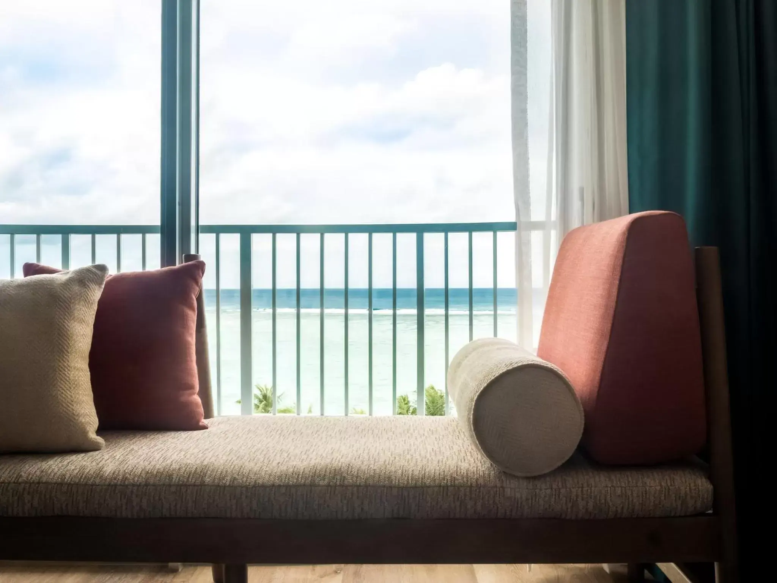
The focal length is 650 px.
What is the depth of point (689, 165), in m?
1.816
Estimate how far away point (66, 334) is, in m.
1.496
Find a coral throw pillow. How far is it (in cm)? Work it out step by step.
Location: (628, 336)
Opposite edges: (614, 220), (647, 462)
Span in the image = sqrt((647 - 614)^2 + (462 - 220)^2) = 244 px
Actual span ≈ 50.5 cm
Depth = focal length * actual span / span in the image = 650 * 50.5 / 244 = 134.5 cm
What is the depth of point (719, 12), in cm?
182.0
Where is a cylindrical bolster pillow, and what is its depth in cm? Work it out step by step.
Location: (514, 407)
Opposite edges: (461, 349), (564, 461)
Span in the image = sqrt((564 - 461)^2 + (461 - 349)^2) = 152 px
Actual span ≈ 30.8 cm
Depth = focal length * actual span / span in the image = 650 * 30.8 / 152 = 131.7 cm
